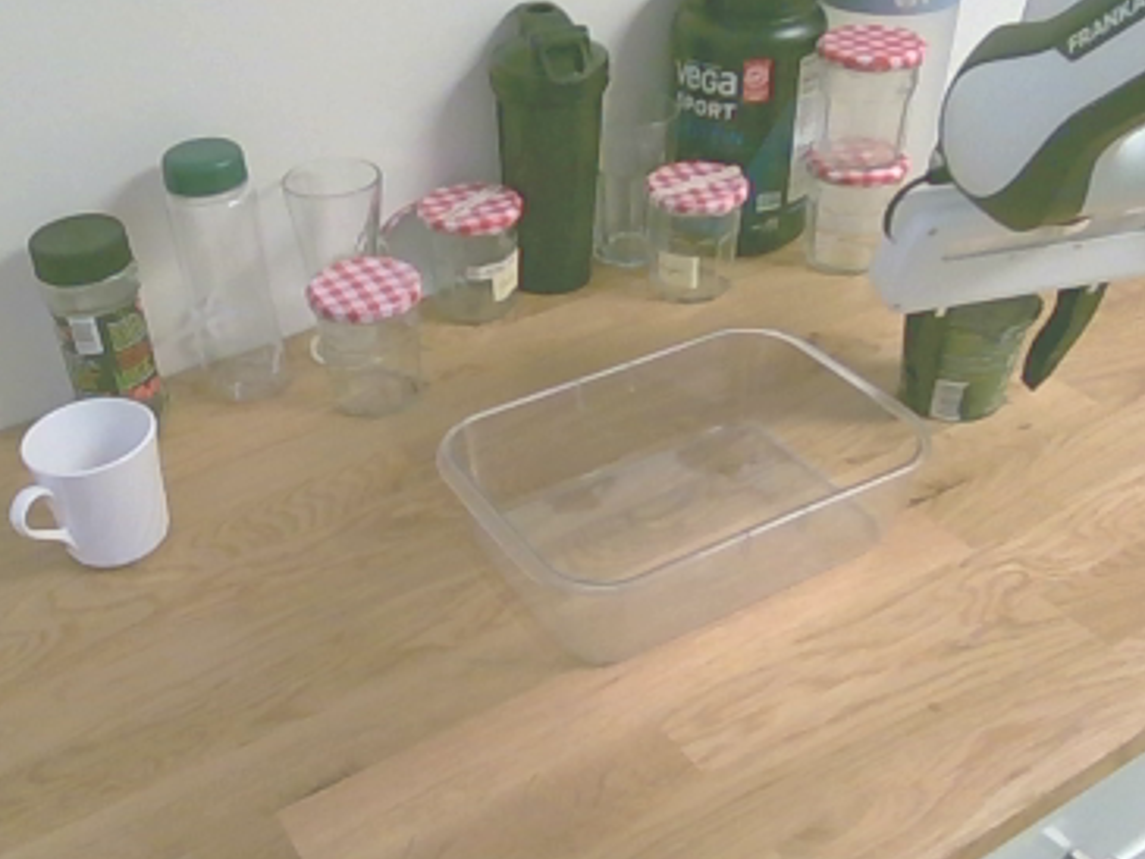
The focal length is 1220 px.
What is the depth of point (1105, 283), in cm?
79.9
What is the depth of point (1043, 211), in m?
0.581
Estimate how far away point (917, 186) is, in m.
0.725
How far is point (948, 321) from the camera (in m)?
0.798
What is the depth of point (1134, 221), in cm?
75.9
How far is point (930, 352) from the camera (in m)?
0.816
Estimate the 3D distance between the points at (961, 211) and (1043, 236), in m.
0.068
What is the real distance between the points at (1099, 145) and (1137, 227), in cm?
26.2
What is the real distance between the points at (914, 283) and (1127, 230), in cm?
13.8
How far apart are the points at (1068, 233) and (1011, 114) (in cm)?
22.6
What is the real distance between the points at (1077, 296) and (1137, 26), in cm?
33.7
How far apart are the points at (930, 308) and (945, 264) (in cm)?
4.1
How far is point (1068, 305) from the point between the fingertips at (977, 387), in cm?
8.3
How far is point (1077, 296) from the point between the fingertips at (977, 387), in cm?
9.2
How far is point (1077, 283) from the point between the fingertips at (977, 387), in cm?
10.4
